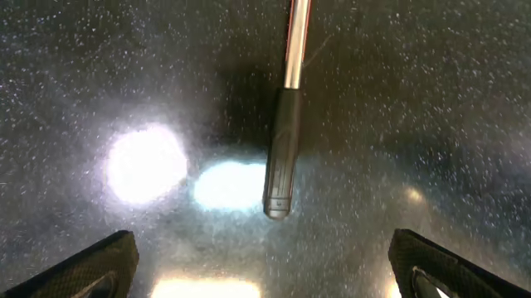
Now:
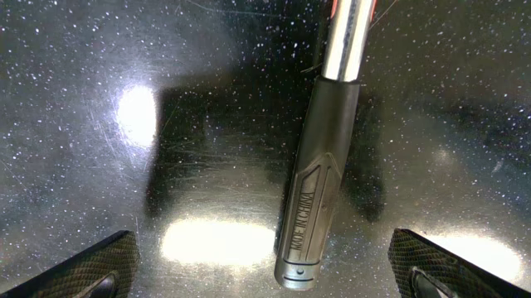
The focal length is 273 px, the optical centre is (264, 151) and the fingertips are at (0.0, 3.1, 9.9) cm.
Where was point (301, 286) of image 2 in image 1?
[280, 214]
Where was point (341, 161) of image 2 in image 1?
[295, 132]
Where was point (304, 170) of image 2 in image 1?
[276, 137]
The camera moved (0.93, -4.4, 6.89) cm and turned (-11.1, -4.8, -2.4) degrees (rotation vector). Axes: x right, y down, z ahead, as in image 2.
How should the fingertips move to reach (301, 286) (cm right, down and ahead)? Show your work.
In image 1: (280, 214)
Lens distortion: small
Without the rotation = (280, 214) rotated by (11.1, 4.8, 2.4) degrees = (301, 161)
Parallax in y = 161 - 286 = -125 px
Pixels from centre = 161 - 151 = 10 px
Depth = (focal length * move down - pixels from centre * move ahead) / parallax = (273 * (-4.4) - 10 * 6.89) / (-125) = (-1201.2 - 68.9) / (-125) = -1270.1 / (-125) = 10.2 cm
Right of the camera = (x - centre x) * depth / focal length = (301 - 264) * 10.2 / 273 = 1.4 cm
Down from the camera = (y - centre y) * depth / focal length = (286 - 151) * 10.2 / 273 = 5.0 cm
Offset = (right, down, depth) - fingertips = (1.4, 5.0, 10.2) - (0.0, 3.1, 9.9) = (1.4, 1.9, 0.3) cm
Would the fingertips close on that exact spot? no
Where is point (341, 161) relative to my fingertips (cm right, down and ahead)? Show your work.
In image 1: (295, 132)
Lens distortion: small
Without the rotation = (295, 132) rotated by (11.1, 4.8, 2.4) degrees = (322, 79)
Parallax in y = 79 - 161 = -82 px
Pixels from centre = 79 - 151 = -72 px
Depth = (focal length * move down - pixels from centre * move ahead) / parallax = (273 * (-4.4) - (-72) * 6.89) / (-82) = (-1201.2 - (-496.08)) / (-82) = -705.12 / (-82) = 8.6 cm
Right of the camera = (x - centre x) * depth / focal length = (341 - 264) * 8.6 / 273 = 2.4 cm
Down from the camera = (y - centre y) * depth / focal length = (161 - 151) * 8.6 / 273 = 0.3 cm
Offset = (right, down, depth) - fingertips = (2.4, 0.3, 8.6) - (0.0, 3.1, 9.9) = (2.4, -2.8, -1.3) cm
Would the fingertips close on that exact spot? no
